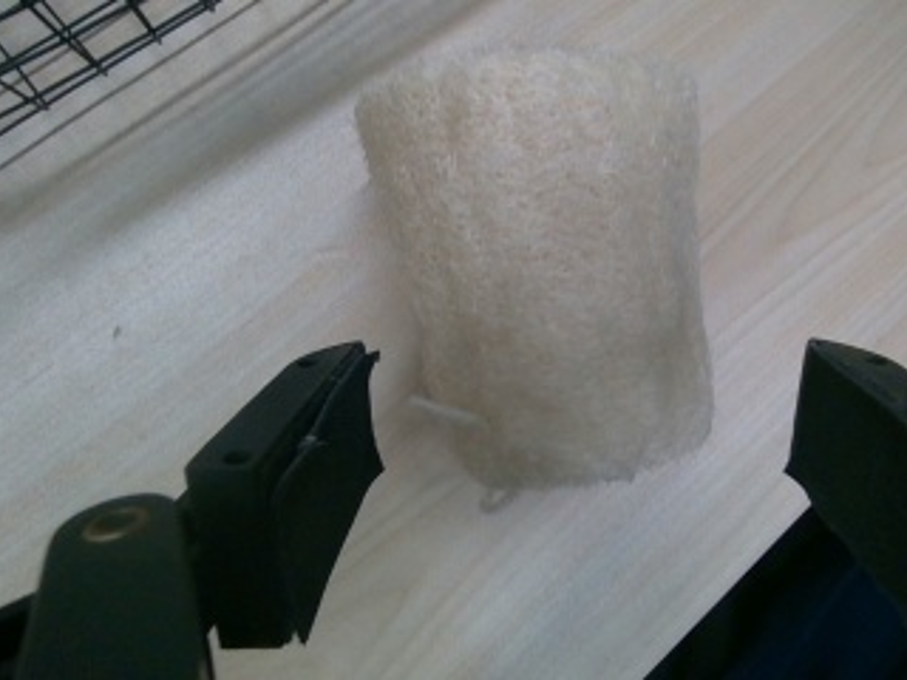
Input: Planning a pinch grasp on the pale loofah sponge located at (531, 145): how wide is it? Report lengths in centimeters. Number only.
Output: 5.3
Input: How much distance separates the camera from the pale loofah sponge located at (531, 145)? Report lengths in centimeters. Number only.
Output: 9.5
